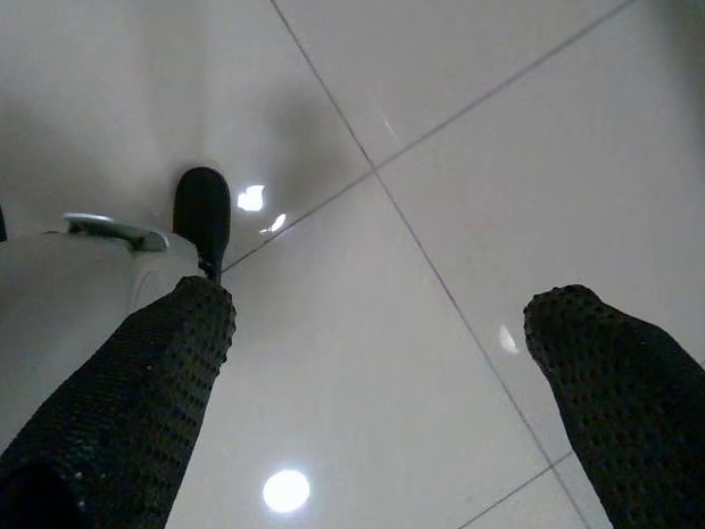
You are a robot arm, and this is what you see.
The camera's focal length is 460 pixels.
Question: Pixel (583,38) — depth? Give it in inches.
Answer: 23.6 inches

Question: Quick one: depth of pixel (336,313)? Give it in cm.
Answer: 62.5 centimetres

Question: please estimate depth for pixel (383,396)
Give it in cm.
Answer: 65.5 centimetres

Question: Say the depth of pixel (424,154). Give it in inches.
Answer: 23.7 inches

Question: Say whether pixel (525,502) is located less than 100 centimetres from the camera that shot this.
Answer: yes

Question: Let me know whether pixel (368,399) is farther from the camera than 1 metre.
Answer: no

